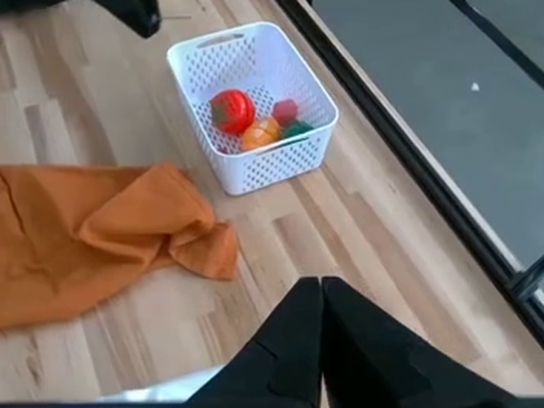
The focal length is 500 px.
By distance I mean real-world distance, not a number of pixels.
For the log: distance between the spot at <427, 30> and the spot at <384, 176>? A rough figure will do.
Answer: 176 centimetres.
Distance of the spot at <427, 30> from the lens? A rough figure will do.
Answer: 213 centimetres.
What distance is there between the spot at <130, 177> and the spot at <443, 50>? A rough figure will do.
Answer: 182 centimetres.
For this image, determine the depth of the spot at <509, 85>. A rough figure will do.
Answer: 196 centimetres.
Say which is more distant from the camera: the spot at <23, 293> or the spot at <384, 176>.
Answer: The spot at <384, 176>.
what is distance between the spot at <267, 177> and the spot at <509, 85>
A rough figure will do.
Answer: 173 centimetres.
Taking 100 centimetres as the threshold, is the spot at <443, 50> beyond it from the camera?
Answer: Yes.
